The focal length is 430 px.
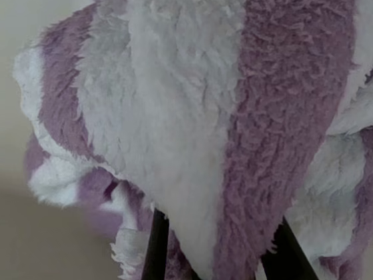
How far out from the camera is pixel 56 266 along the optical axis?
0.743 ft

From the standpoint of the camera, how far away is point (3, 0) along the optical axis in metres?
0.226

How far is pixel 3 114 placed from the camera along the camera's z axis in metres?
0.242

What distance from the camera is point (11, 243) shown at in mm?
235

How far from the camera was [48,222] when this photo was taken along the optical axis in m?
0.245

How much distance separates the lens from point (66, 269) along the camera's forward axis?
226 millimetres

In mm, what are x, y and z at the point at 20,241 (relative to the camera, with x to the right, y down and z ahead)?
(-93, 57, 236)

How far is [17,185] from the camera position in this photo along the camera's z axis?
10.03 inches

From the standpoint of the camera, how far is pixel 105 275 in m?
0.223

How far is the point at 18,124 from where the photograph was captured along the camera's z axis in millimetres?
242
